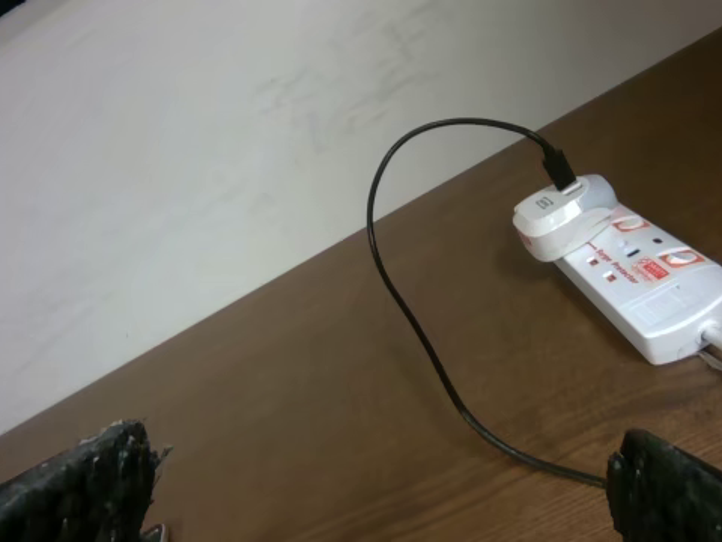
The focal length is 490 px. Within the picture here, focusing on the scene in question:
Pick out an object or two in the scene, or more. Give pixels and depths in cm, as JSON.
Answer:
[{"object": "white adapter", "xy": [560, 213], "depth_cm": 34.4}]

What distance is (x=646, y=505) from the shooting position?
0.08m

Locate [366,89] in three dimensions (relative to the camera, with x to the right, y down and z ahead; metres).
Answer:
(0.007, -0.210, 0.565)

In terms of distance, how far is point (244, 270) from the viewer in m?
0.65

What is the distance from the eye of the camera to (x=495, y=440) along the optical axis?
0.28 metres

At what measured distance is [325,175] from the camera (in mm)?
604

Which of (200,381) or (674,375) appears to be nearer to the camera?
(674,375)

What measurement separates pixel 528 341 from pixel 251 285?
41.5cm

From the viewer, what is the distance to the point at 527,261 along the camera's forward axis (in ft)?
1.35

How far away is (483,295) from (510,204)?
143 millimetres

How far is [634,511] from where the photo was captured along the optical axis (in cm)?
8.6

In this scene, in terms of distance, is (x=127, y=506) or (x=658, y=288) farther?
(x=658, y=288)

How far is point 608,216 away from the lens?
34.2 centimetres

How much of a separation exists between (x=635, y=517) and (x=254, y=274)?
59.9 centimetres

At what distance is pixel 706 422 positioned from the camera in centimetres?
23.4

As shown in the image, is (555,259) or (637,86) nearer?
(555,259)

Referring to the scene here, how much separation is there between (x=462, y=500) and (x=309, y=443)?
0.460 feet

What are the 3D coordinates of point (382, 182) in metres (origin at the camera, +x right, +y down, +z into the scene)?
(0.028, -0.111, 0.616)
